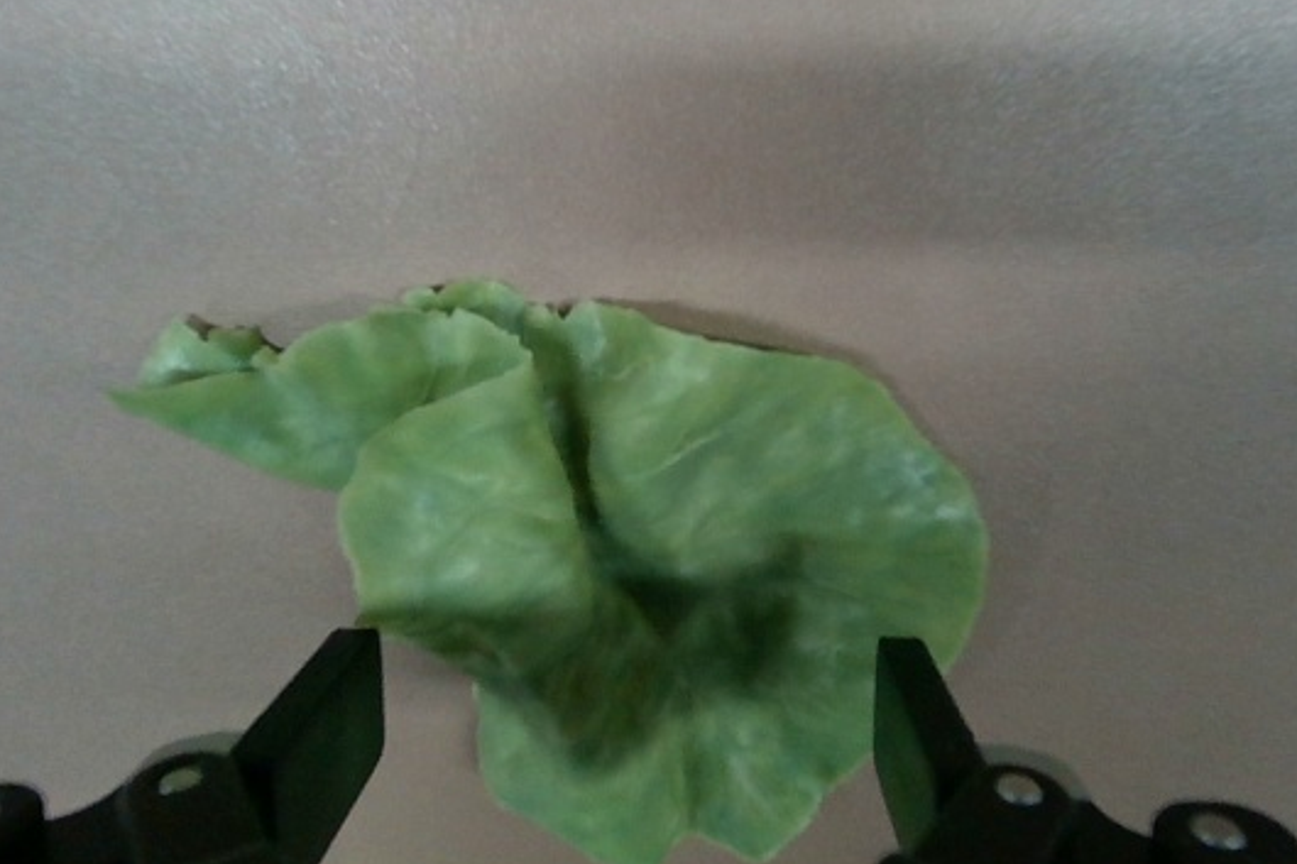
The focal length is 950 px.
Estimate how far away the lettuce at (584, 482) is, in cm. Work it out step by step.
Real span ≈ 11.0 cm
Edges: (405, 296), (857, 765)
Apparent span = sqrt((857 - 405)^2 + (765 - 296)^2) = 651 px
Depth = focal length * real span / apparent span = 950 * 11.0 / 651 = 16.1 cm
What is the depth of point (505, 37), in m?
0.150
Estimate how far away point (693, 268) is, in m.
0.160
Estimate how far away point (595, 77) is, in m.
0.152
